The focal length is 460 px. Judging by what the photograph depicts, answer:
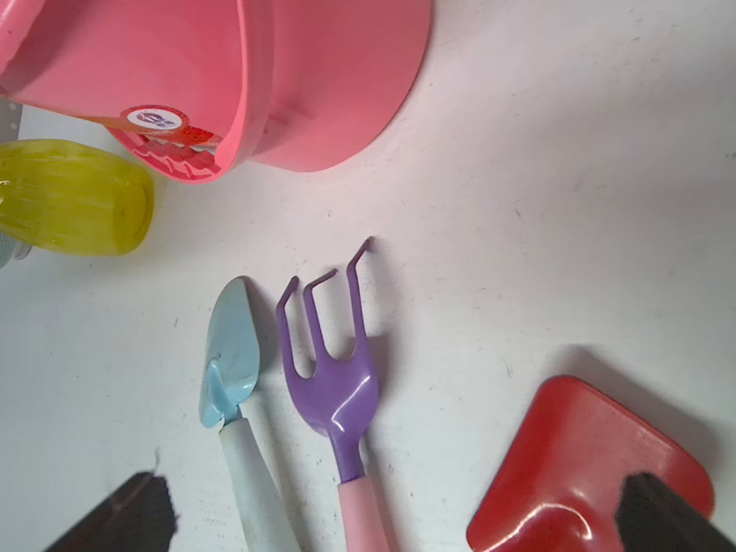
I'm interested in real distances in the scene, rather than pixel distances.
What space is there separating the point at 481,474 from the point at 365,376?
0.068 meters

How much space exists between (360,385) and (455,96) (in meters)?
0.152

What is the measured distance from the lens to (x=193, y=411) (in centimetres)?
35.4

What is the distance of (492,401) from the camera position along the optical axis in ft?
0.712

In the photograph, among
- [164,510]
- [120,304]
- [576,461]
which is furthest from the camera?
[120,304]

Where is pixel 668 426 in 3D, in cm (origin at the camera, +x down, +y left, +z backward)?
(5.3, -11.6, -17.5)

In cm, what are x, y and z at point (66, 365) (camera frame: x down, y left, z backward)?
(8.0, 29.9, -48.6)

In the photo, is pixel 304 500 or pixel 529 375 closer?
pixel 529 375

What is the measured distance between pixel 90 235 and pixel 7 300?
31.7cm

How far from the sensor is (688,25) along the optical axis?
0.583 feet

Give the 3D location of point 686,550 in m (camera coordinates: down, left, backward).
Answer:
(0.040, -0.051, -0.074)

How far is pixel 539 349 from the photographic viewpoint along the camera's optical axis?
20.6 centimetres

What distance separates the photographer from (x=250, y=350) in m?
0.286

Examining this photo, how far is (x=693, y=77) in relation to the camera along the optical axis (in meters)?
0.176

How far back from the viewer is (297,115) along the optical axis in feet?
0.704

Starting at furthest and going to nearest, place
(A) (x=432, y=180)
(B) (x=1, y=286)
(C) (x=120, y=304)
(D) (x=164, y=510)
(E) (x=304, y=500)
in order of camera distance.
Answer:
(B) (x=1, y=286), (C) (x=120, y=304), (E) (x=304, y=500), (A) (x=432, y=180), (D) (x=164, y=510)

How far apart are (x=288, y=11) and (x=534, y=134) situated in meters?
0.124

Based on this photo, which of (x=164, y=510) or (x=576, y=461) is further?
(x=576, y=461)

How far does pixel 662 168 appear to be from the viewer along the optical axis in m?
0.180

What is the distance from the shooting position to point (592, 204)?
0.197 m

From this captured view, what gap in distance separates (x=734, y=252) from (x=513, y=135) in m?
0.104

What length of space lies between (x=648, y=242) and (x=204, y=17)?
0.189 meters
